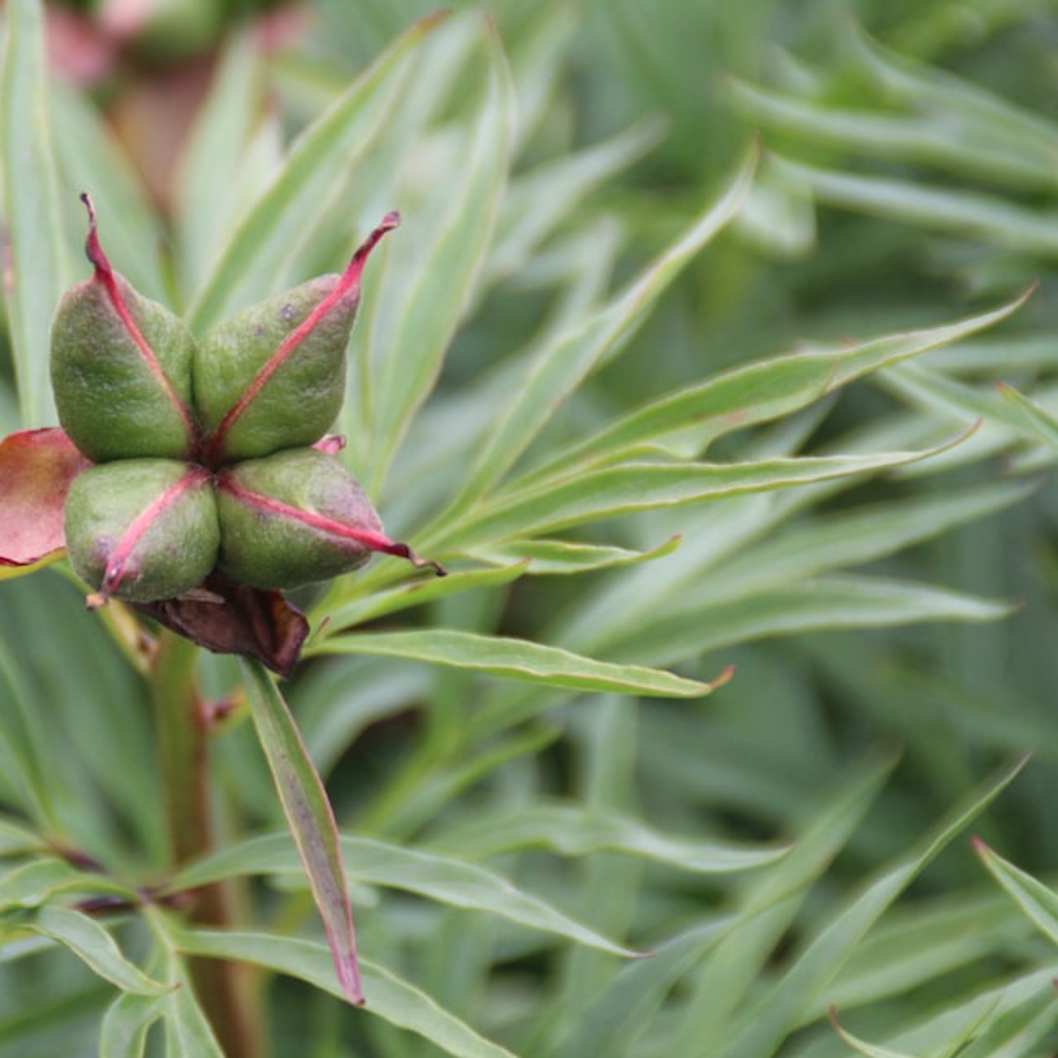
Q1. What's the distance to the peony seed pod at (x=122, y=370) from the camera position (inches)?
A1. Roughly 11 in.

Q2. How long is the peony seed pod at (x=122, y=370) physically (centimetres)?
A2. Roughly 3 cm.

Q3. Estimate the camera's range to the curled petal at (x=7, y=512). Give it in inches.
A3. Roughly 12 in.

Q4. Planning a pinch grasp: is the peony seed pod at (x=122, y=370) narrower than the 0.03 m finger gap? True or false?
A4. True.

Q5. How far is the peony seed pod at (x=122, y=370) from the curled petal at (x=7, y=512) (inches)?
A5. Roughly 1 in.

